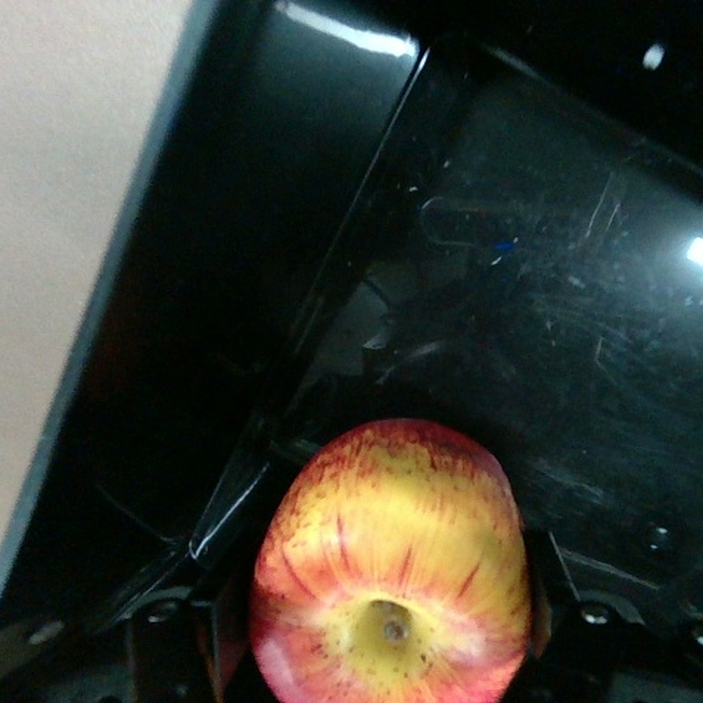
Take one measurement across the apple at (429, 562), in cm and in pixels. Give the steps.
True span ≈ 6.5 cm
Edge pixels: (255, 562), (528, 562)
Apparent span = 528 − 255 = 273 px
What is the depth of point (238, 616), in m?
0.140
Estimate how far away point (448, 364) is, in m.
0.197
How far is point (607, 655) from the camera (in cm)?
10.1
